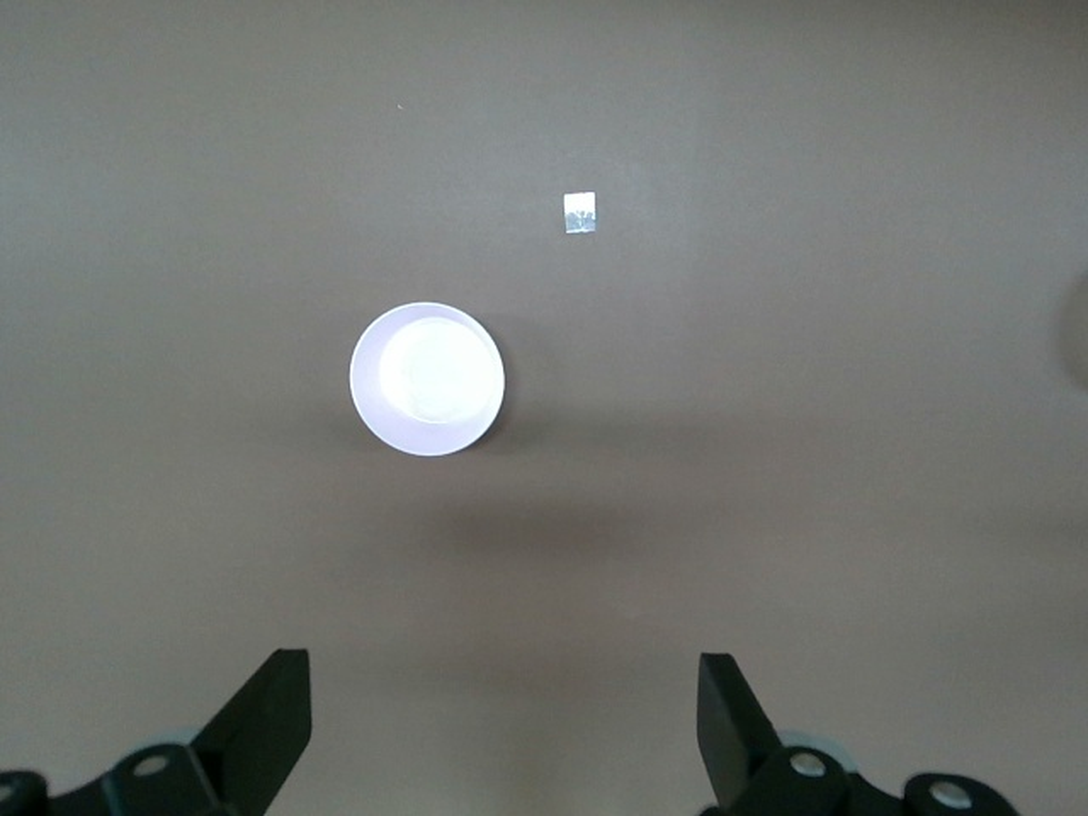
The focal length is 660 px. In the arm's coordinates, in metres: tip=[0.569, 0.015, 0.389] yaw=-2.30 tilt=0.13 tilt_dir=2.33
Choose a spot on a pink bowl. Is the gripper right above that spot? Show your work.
Pink bowl: at (427, 378)
Where the gripper would land: (541, 388)
Error right in the image ≈ -0.094 m
Error up in the image ≈ 0.011 m
Image right, in the arm's axes = (cos(yaw), sin(yaw)) = (cos(-2.30), sin(-2.30)) = (-0.666, -0.746)
Image up, in the arm's axes = (-sin(yaw), cos(yaw)) = (0.746, -0.666)
Move = error right × image right + error up × image up = -0.094 × (-0.666, -0.746) + 0.011 × (0.746, -0.666) = (0.071, 0.063) m
New position = tip + move = (0.569, 0.015) + (0.071, 0.063) = (0.640, 0.078) m
Distance to move = √(0.071² + 0.063²) = 0.095 m
Lined up (within 0.02 m)? 0.095 ≥ 0.02, so no
